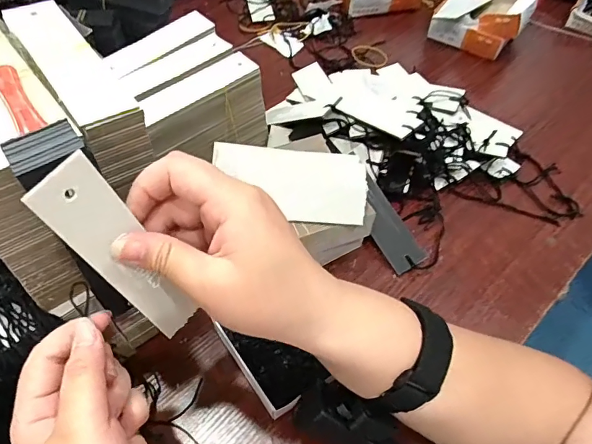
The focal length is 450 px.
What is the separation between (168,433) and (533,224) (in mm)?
402

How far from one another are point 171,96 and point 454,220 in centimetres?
30.1

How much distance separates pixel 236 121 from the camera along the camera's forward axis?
466 mm

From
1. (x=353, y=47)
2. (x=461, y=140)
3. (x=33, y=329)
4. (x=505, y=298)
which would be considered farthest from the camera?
(x=353, y=47)

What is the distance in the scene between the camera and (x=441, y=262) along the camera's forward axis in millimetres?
446

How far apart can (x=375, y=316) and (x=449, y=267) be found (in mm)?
220

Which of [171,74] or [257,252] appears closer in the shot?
[257,252]

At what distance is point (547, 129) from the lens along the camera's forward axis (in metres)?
0.572

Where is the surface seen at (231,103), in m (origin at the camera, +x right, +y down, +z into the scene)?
(-0.062, -0.111, 0.447)

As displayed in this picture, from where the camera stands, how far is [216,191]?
216 mm

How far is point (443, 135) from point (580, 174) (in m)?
0.161

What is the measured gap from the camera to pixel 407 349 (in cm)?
25.3

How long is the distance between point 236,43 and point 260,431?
523 mm

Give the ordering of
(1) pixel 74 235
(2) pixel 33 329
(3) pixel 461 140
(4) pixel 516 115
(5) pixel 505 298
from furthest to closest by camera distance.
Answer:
1. (4) pixel 516 115
2. (3) pixel 461 140
3. (5) pixel 505 298
4. (2) pixel 33 329
5. (1) pixel 74 235

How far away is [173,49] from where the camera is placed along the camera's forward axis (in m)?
0.459

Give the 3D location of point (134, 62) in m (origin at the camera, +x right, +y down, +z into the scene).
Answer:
(-0.154, -0.148, 0.442)

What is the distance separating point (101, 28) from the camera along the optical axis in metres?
0.554

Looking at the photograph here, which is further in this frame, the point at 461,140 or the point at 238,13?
the point at 238,13

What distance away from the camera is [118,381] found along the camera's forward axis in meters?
0.256

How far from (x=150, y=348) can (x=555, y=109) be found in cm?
53.4

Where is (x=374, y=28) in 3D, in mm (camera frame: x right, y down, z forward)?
(110, -273, 695)

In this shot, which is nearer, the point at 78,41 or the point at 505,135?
the point at 78,41

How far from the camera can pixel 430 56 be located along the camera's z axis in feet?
2.235
